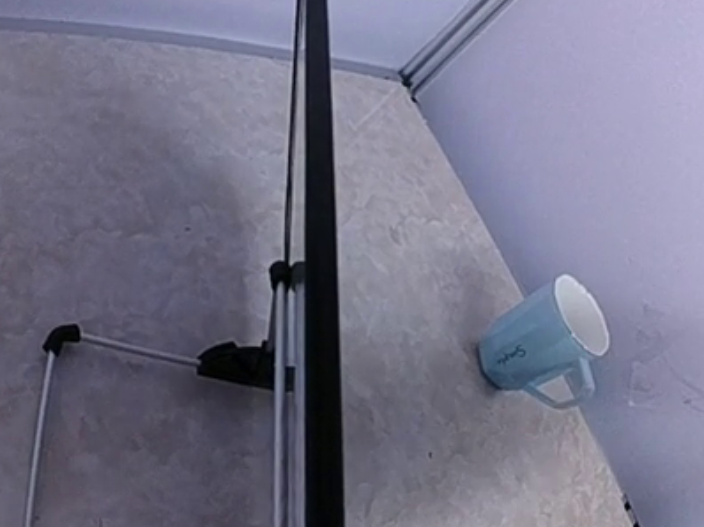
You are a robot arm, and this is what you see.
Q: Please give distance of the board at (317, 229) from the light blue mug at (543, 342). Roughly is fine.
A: 47 centimeters
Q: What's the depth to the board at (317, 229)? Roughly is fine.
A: 12 centimeters
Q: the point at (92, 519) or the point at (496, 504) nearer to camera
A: the point at (92, 519)
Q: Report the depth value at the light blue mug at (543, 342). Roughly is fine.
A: 54 centimeters
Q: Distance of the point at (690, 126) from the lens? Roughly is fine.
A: 64 centimeters
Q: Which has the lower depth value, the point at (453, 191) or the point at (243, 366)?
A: the point at (243, 366)
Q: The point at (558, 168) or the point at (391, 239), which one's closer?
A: the point at (391, 239)
